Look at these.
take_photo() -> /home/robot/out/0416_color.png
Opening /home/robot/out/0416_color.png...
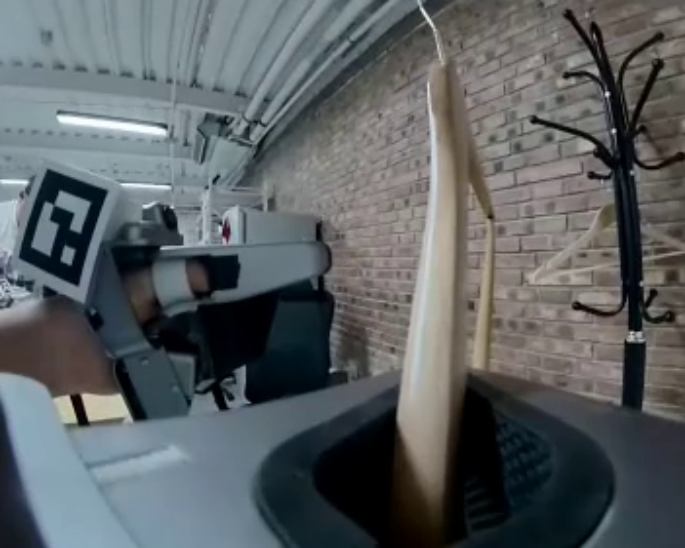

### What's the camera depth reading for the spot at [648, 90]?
0.9ft

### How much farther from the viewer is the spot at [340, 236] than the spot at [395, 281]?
1.5ft

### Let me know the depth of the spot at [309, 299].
5.2ft

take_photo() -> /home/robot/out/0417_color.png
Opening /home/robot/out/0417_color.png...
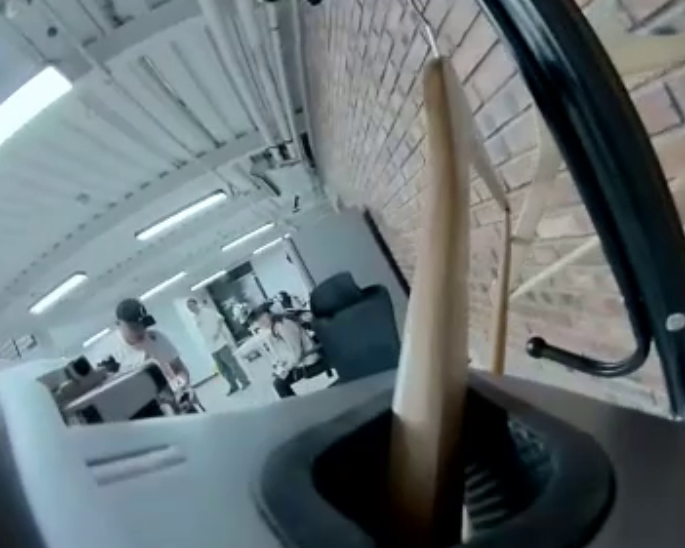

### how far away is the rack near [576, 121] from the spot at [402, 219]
4.0ft

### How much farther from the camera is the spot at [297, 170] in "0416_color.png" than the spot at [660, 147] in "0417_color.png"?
7.9ft

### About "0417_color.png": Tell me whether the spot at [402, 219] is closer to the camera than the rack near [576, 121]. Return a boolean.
false

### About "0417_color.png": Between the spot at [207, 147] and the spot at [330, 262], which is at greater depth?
the spot at [207, 147]

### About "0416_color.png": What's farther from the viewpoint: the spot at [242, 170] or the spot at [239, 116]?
the spot at [242, 170]

